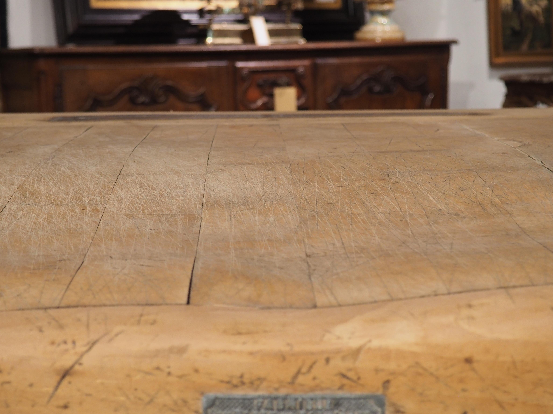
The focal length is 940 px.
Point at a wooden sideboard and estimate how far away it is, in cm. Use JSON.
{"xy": [226, 78], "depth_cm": 402.0}
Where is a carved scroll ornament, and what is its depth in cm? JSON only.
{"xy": [149, 94], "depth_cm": 397.0}
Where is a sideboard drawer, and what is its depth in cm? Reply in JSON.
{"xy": [145, 87], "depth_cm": 396.1}
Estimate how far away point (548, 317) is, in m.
1.91
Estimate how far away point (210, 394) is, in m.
1.91
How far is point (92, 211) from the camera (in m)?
2.07
